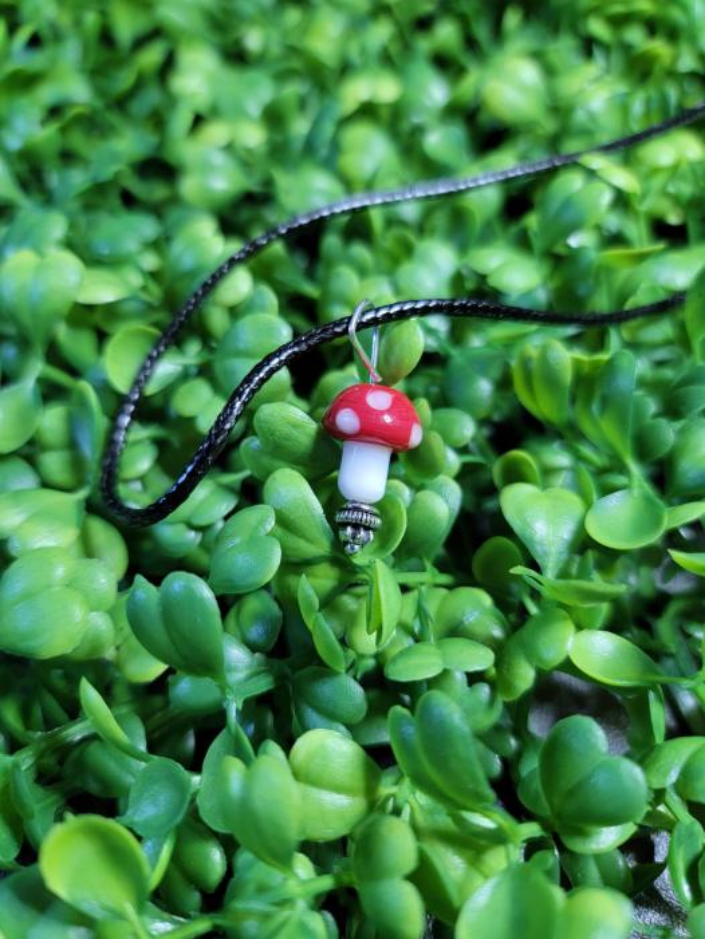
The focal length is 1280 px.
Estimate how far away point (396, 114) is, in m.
0.266
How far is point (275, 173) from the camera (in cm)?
25.2
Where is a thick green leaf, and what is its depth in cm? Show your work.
Position in the image: (333, 784)
Edges: (327, 730), (337, 837)
Size in the image = sqrt((337 - 327)^2 + (837 - 730)^2) = 107 px
Real size: about 1.4 cm
Depth = focal length * real size / size in the image = 1280 * 1.4 / 107 = 16.7 cm
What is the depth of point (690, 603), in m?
0.203
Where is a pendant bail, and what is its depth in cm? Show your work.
Position in the image: (358, 344)
Edges: (358, 303), (374, 383)
Size in the image = sqrt((374 - 358)^2 + (383 - 303)^2) = 82 px
Real size: about 1.3 cm
Depth = focal length * real size / size in the image = 1280 * 1.3 / 82 = 20.3 cm
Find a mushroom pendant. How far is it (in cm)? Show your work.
Position in the image: (367, 453)
Edges: (351, 553), (379, 385)
Size in the image = sqrt((379 - 351)^2 + (553 - 385)^2) = 170 px
Real size: about 2.5 cm
Depth = focal length * real size / size in the image = 1280 * 2.5 / 170 = 18.8 cm
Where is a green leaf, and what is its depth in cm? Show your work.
Position in the image: (451, 750)
Edges: (426, 693), (475, 808)
Size in the image = sqrt((475 - 426)^2 + (808 - 693)^2) = 125 px
Real size: about 1.5 cm
Depth = focal length * real size / size in the image = 1280 * 1.5 / 125 = 15.4 cm
